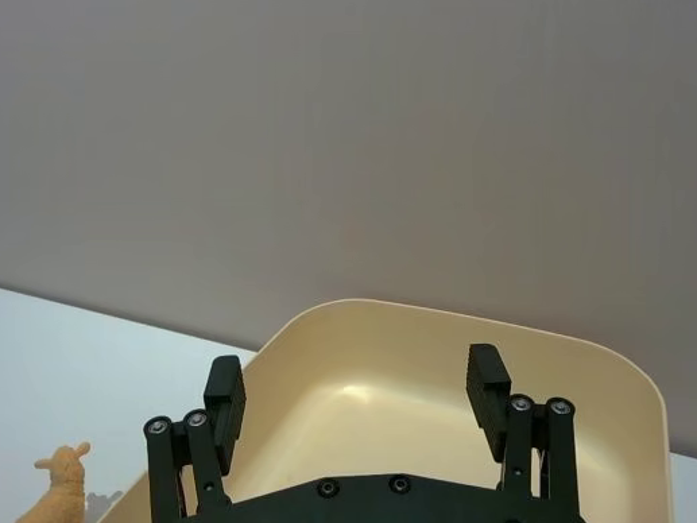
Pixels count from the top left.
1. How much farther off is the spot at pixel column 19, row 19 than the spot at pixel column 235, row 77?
5.4 cm
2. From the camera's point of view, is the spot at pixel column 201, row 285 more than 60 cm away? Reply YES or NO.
NO
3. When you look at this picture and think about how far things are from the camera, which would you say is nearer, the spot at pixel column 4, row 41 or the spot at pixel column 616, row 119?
the spot at pixel column 616, row 119
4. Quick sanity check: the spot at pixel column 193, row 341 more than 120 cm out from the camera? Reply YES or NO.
NO
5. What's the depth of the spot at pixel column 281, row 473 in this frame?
37.1 cm
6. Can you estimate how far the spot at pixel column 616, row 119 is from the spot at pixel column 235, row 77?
23.2 cm
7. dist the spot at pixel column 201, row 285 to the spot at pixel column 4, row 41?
25.6 cm
